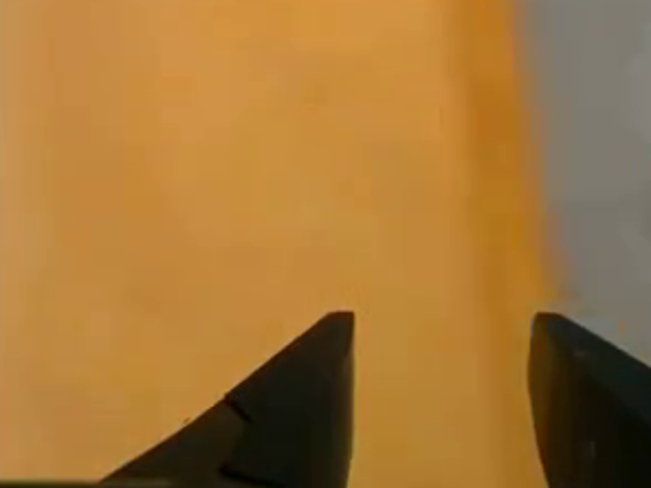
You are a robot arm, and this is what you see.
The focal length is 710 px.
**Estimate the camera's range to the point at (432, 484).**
0.163 m

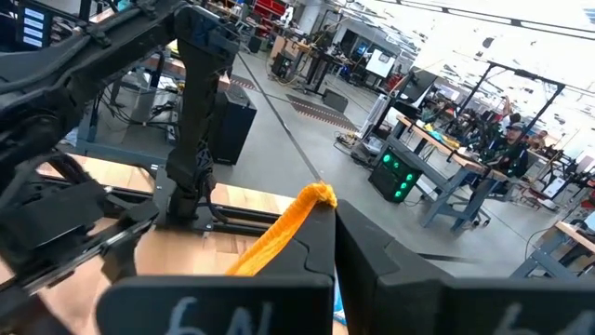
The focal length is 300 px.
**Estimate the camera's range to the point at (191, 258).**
0.559 m

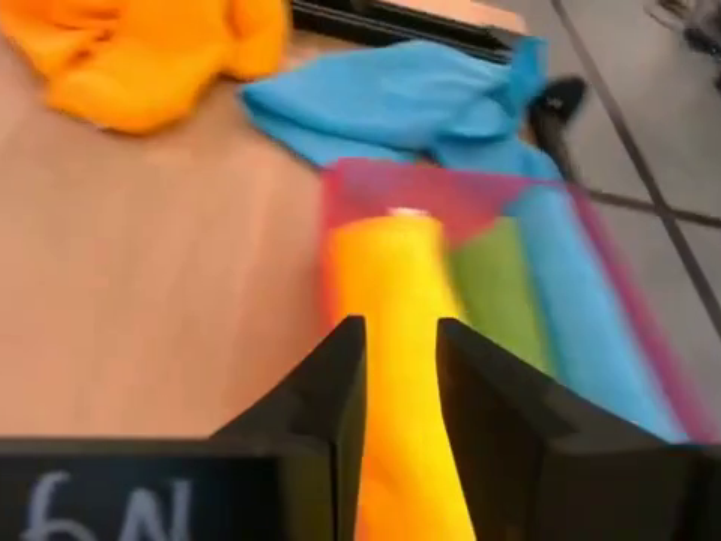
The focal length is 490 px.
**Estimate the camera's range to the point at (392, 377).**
0.234 m

